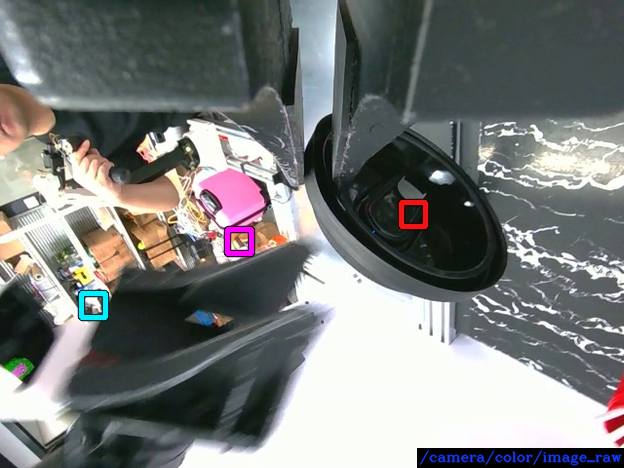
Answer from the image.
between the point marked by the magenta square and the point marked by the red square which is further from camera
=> point marked by the magenta square
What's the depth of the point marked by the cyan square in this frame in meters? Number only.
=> 3.75
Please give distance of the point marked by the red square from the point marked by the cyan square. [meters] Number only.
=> 4.27
